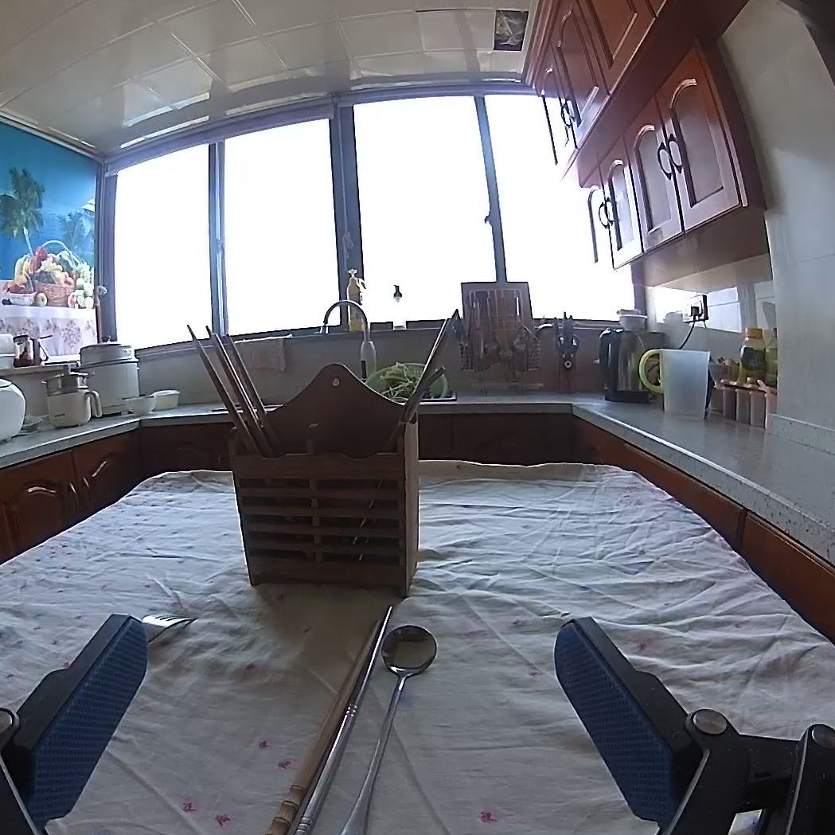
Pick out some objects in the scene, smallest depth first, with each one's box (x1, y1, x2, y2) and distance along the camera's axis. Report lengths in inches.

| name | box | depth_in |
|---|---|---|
| silver fork | [141, 614, 196, 645] | 12.9 |
| wooden utensil holder | [231, 365, 419, 595] | 15.4 |
| clear plastic pitcher | [638, 349, 709, 418] | 36.5 |
| black electric kettle | [599, 328, 651, 403] | 51.0 |
| white pot | [47, 389, 103, 427] | 60.8 |
| white pot | [80, 342, 135, 368] | 71.2 |
| white rice cooker | [80, 342, 139, 415] | 71.7 |
| white pot | [84, 359, 139, 415] | 72.2 |

